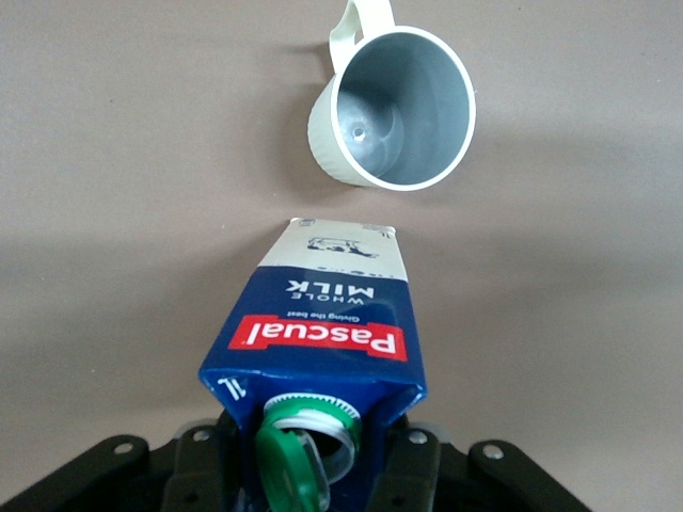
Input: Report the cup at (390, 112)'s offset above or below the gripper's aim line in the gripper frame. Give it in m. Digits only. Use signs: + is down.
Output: -0.159
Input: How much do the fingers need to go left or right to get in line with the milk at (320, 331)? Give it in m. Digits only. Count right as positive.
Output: 0.002
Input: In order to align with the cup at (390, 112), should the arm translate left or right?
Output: right
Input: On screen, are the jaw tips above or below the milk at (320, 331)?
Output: Below
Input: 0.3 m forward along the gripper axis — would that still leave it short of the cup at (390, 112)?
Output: No
